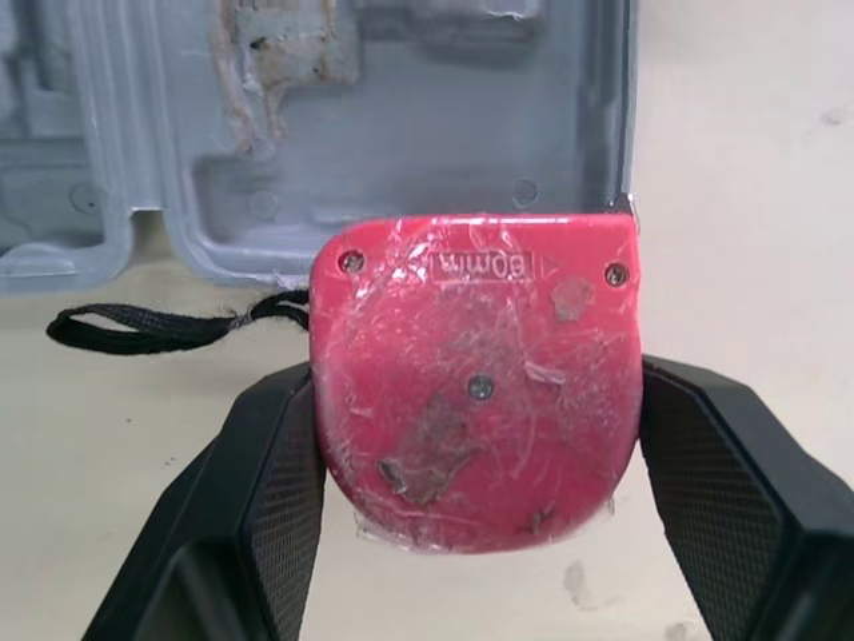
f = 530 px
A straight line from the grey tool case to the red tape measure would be 94 mm long.
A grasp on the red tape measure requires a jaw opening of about 55 mm.
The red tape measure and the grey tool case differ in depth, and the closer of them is the red tape measure.
